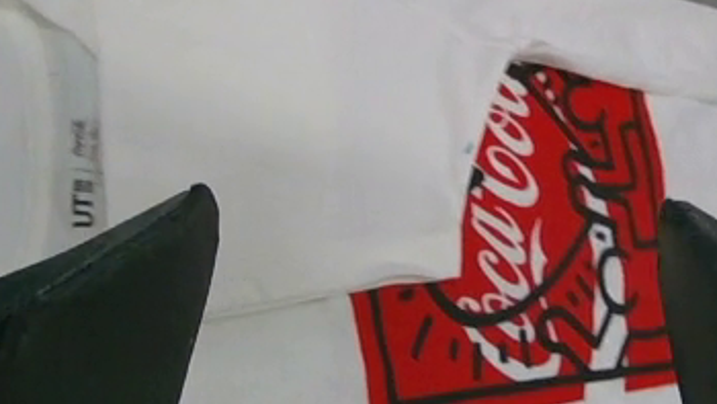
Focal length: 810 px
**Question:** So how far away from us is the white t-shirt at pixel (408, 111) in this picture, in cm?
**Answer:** 45.4 cm

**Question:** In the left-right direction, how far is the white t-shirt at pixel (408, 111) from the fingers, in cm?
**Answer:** left: 2.9 cm

